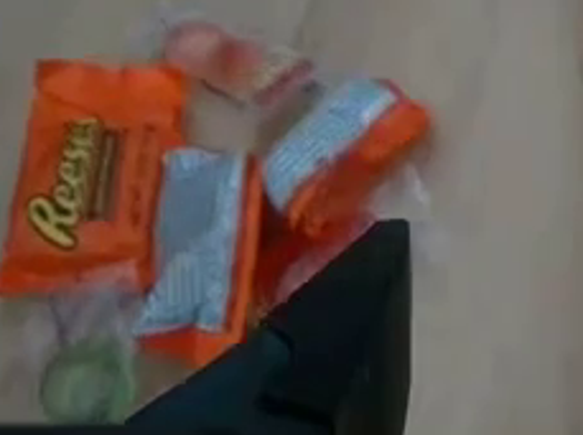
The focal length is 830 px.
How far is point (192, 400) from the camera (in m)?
0.06
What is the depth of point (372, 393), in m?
0.08
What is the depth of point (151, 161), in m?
0.27
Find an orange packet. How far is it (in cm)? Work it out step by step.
Location: (108, 110)
Opposite edges: (22, 167), (156, 197)
Apparent size = sqrt((156 - 22)**2 + (197 - 167)**2) = 137 px
Real size ~ 4.5 cm
Distance from the camera = focal length * real size / apparent size = 830 * 4.5 / 137 = 27.3 cm
